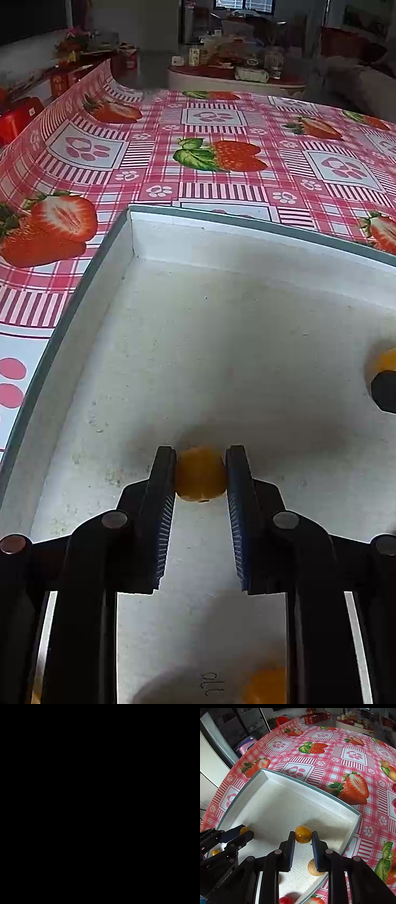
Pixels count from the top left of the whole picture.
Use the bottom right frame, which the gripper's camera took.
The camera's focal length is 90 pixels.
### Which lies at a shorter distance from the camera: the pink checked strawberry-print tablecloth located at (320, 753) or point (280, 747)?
pink checked strawberry-print tablecloth located at (320, 753)

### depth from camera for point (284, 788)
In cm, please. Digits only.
18.1

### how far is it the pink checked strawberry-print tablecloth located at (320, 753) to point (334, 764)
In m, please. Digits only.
0.060

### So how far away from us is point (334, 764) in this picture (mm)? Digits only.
191

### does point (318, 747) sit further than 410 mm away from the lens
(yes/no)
no

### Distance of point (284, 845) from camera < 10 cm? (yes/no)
yes

